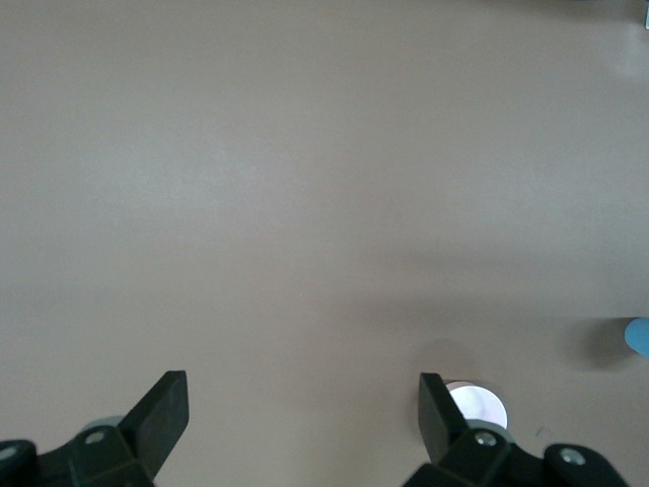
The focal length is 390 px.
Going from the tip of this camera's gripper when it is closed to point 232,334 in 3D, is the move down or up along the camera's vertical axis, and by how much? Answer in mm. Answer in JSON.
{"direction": "down", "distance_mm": 75}

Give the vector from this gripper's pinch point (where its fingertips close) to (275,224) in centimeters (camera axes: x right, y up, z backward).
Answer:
(-7.1, 9.8, -44.9)

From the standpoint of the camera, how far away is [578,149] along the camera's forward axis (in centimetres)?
60.9

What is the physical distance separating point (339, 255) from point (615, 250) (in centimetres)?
44.2

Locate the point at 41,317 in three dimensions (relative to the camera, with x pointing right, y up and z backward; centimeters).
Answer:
(-45.6, -11.0, -62.0)

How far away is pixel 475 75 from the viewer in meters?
0.598

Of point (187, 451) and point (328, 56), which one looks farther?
point (187, 451)

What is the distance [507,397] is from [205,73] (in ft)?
2.304

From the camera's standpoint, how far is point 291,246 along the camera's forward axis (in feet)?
2.020

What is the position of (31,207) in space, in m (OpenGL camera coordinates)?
(-0.460, 0.063, -0.606)

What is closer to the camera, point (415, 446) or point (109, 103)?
point (109, 103)

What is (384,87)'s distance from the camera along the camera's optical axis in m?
0.598

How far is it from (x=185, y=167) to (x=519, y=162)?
1.705ft

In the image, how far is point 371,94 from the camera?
0.599m

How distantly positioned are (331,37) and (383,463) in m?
0.684

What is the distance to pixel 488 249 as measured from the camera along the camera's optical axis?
0.620 metres

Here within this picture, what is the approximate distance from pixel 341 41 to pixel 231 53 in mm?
167

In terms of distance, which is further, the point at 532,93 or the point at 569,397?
the point at 569,397

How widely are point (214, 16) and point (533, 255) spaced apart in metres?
0.616

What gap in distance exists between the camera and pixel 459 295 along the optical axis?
625 mm

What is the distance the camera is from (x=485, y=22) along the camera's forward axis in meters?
0.592

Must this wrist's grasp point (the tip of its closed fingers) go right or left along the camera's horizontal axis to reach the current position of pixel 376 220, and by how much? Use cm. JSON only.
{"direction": "right", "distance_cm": 8.7}

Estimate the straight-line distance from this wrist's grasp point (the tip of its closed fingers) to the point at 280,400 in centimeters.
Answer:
51.1

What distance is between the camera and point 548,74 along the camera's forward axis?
60.0cm

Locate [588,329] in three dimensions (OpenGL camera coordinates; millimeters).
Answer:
(424, -132, -633)
